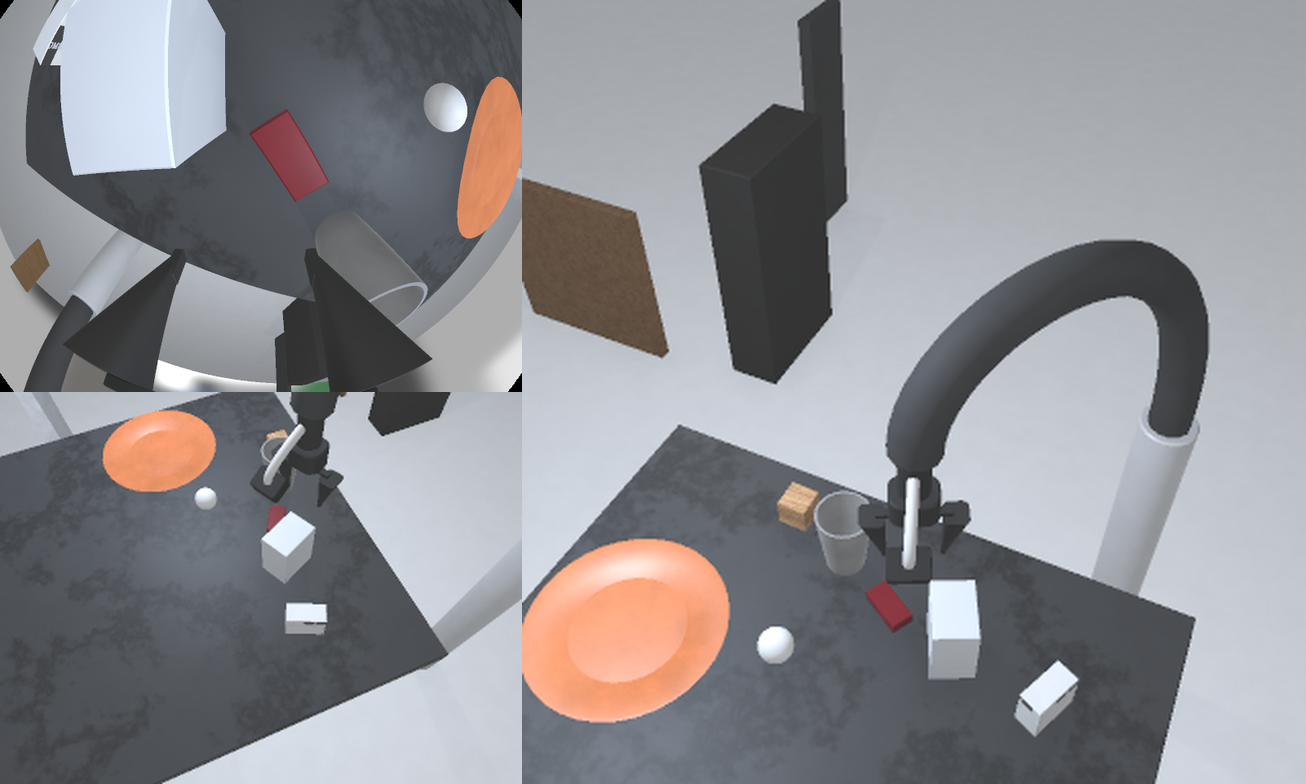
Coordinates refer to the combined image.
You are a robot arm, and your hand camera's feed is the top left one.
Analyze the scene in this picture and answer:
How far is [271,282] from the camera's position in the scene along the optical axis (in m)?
0.210

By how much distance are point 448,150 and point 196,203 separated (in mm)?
266

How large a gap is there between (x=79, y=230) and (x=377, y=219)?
6.228 ft

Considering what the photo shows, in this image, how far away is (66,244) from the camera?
120.4 cm

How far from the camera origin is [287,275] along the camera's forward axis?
0.204 metres

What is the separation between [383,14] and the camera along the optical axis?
0.291 feet

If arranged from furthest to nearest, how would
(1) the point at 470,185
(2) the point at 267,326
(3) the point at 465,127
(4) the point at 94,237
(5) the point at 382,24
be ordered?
(2) the point at 267,326 → (4) the point at 94,237 → (1) the point at 470,185 → (3) the point at 465,127 → (5) the point at 382,24

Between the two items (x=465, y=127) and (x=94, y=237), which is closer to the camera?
(x=465, y=127)

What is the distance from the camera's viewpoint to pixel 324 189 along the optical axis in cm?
15.9

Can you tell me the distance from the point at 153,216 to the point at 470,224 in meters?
0.412

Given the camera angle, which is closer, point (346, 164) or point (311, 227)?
point (346, 164)

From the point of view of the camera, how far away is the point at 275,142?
0.127m

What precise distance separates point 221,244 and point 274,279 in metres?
0.075

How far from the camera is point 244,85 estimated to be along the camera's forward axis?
0.407 feet

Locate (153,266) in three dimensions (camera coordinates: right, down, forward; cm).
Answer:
(-78.6, 51.3, 121.5)

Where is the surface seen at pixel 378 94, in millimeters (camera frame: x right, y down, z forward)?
(94, -80, 123)

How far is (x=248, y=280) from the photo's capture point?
20.9 cm
